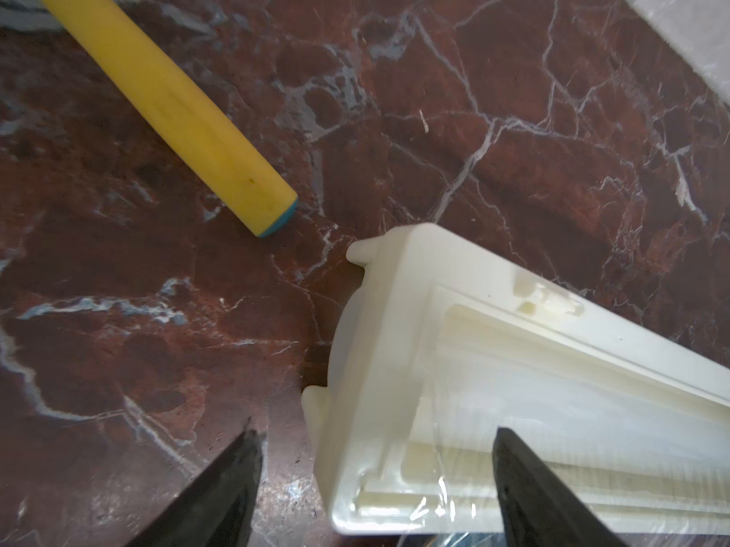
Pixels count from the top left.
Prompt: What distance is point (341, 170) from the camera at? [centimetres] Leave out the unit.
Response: 16.2

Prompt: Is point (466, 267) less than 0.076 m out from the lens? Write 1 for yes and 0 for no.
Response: 0

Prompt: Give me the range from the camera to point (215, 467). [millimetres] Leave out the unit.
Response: 79

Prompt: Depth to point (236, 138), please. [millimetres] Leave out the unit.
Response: 122

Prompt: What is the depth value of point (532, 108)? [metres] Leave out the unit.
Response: 0.205

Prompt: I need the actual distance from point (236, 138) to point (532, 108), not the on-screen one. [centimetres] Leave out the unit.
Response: 19.3

